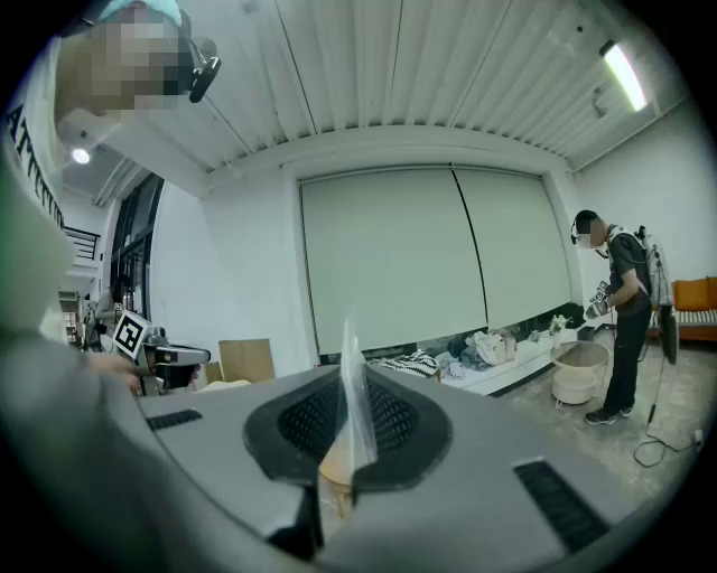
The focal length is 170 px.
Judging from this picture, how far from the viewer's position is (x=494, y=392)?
1238mm

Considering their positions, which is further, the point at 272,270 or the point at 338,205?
the point at 338,205

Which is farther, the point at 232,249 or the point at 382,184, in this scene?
the point at 382,184

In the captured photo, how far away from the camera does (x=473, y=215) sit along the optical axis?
157.2 centimetres

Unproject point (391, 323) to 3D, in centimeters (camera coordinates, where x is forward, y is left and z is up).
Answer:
(155.5, -34.9, -39.1)

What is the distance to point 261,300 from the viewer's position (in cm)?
142.8

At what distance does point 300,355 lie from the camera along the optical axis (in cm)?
136.7

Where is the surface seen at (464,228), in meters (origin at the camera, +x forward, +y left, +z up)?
(1.570, -1.166, 0.574)

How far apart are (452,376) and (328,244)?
5.653 ft

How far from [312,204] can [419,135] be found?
4.491 ft

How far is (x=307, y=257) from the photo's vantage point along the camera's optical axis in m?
1.64

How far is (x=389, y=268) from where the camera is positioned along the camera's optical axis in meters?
1.59

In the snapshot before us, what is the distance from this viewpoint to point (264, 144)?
55.19 inches

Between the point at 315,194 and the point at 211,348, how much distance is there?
6.606 feet

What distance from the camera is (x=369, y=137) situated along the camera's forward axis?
1394 millimetres

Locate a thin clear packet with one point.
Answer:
(352, 403)

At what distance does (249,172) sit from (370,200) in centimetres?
138.2
